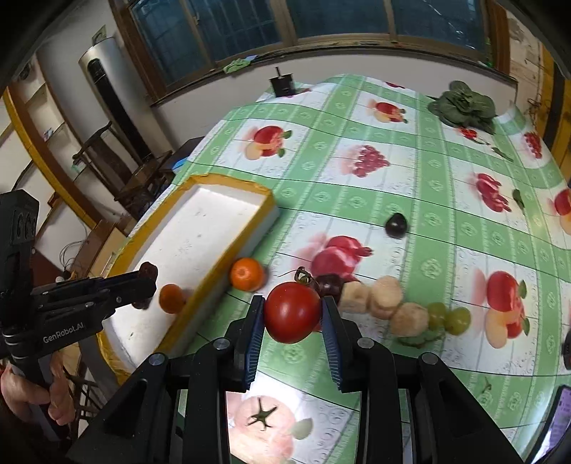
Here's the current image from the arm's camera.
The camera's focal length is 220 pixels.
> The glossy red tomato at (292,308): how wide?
2.9 cm.
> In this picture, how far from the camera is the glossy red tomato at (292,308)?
10.4 cm.
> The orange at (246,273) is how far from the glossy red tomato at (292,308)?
12.2 cm.
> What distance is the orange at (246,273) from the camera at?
21.7 cm.
